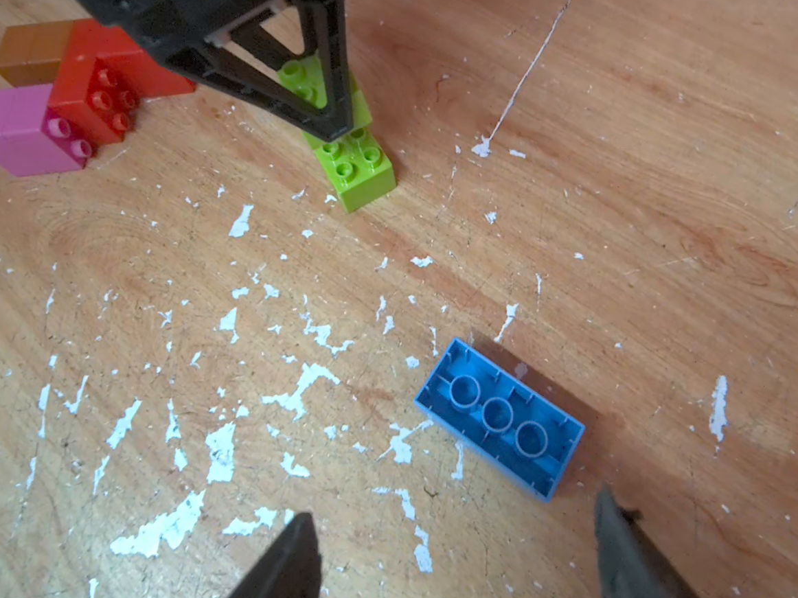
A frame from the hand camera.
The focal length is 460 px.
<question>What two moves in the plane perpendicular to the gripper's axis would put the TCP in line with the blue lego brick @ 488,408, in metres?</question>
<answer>right: 0.013 metres and down: 0.064 metres</answer>
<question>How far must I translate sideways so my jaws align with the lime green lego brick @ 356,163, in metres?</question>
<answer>left: 0.061 metres</answer>
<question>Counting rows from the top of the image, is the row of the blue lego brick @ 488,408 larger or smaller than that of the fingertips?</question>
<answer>smaller</answer>
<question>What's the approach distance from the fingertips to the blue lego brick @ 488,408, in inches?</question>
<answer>around 4.2 inches</answer>
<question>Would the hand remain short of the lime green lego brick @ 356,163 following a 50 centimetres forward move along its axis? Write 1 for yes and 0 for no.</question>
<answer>0</answer>
